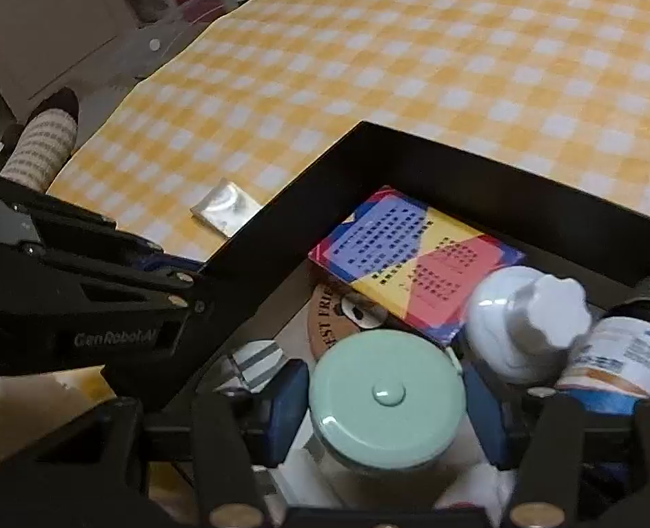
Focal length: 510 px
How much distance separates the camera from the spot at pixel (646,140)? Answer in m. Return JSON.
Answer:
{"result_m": 0.261}
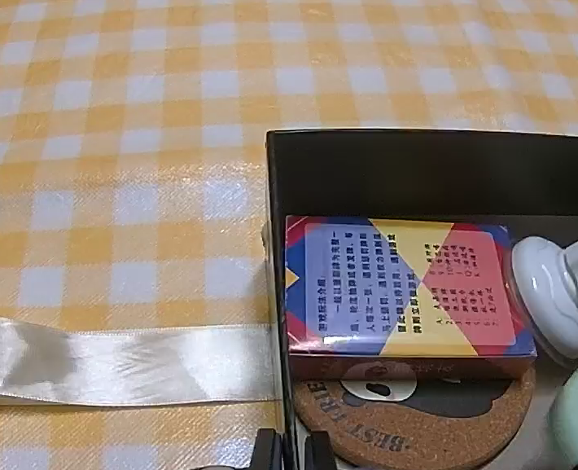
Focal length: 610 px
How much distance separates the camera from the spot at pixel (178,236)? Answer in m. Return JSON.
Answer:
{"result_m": 0.254}
